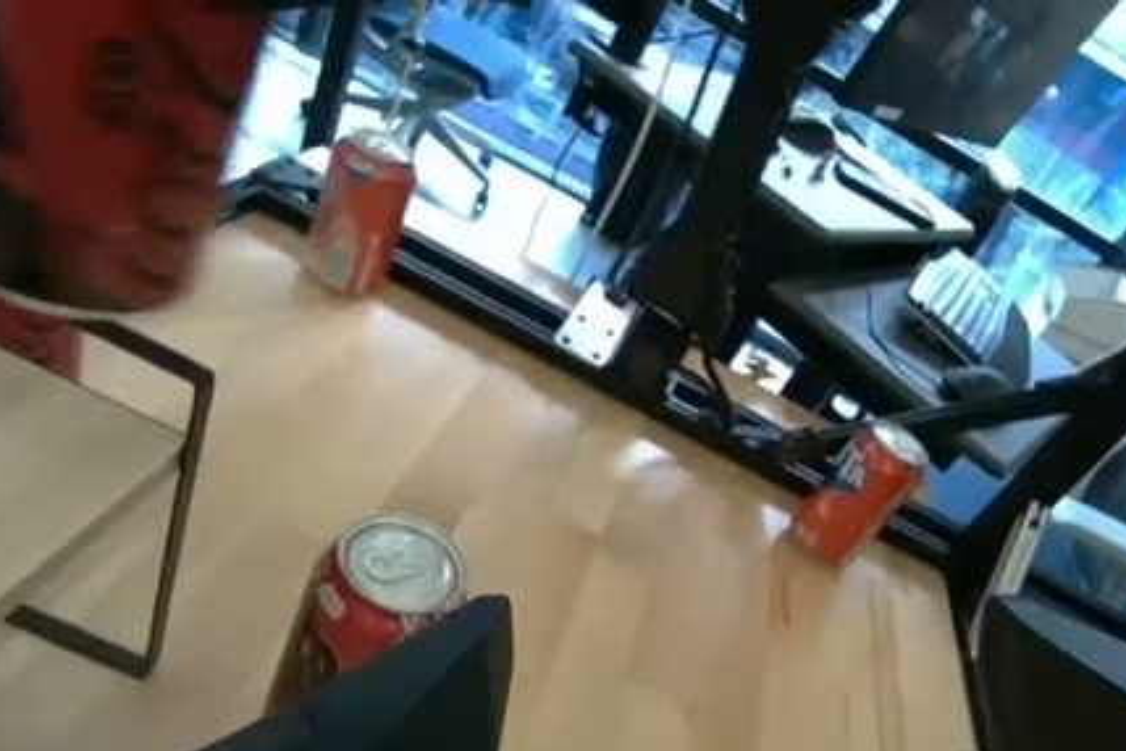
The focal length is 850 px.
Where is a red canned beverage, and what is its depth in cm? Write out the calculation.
Pixel: (368, 193)
Opposite edges: (341, 292), (382, 132)
Span in the image = √((382 − 341)² + (292 − 132)²) = 165 px
Physical span ≈ 12.9 cm
Depth = focal length × physical span / span in the image = 850 × 12.9 / 165 = 66.5 cm
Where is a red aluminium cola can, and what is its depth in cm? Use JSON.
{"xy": [74, 95], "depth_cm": 17.9}
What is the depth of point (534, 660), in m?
0.510
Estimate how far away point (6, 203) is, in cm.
18.8
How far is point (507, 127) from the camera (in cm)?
313.6
